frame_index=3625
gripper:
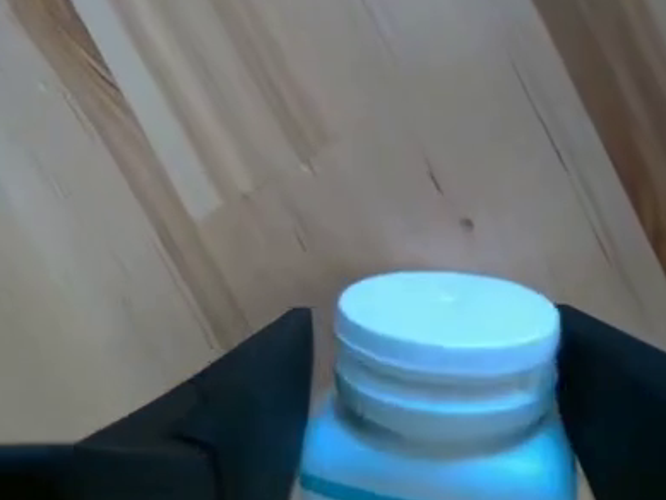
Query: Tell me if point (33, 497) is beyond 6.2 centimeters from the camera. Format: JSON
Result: {"result": false}
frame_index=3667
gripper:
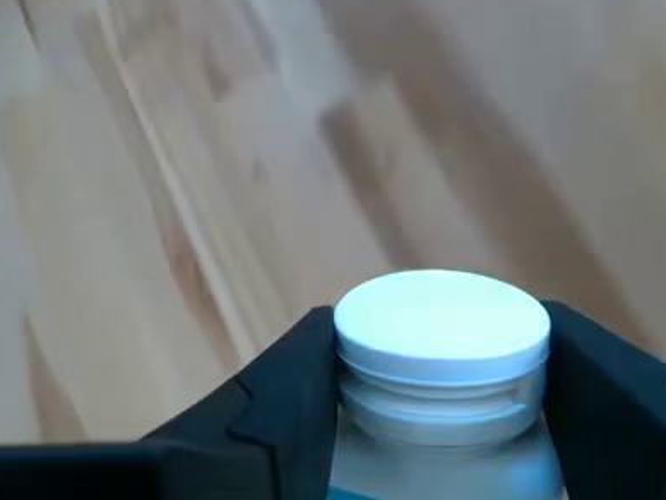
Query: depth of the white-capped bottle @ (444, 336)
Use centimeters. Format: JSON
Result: {"result_cm": 9.0}
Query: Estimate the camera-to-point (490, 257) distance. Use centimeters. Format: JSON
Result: {"result_cm": 25.4}
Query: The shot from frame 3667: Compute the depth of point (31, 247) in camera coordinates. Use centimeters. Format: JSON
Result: {"result_cm": 32.7}
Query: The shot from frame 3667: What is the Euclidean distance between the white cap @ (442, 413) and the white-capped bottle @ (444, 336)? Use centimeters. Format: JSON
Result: {"result_cm": 1.2}
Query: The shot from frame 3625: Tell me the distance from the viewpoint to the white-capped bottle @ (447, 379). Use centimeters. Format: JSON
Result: {"result_cm": 8.2}
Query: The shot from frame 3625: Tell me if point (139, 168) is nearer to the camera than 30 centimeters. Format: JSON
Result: {"result": true}
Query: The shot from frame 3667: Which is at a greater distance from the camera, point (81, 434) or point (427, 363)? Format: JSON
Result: {"result": "point (81, 434)"}
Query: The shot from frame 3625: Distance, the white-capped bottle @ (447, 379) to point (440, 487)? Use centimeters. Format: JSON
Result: {"result_cm": 1.6}
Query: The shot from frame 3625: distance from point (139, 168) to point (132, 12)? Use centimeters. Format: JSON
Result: {"result_cm": 3.4}
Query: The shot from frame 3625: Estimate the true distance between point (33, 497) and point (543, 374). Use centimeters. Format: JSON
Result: {"result_cm": 7.2}
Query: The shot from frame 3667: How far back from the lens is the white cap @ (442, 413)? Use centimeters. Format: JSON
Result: {"result_cm": 8.5}
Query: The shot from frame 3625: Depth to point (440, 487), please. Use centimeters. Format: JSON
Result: {"result_cm": 8.3}
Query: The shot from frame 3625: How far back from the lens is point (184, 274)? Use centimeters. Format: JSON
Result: {"result_cm": 13.6}
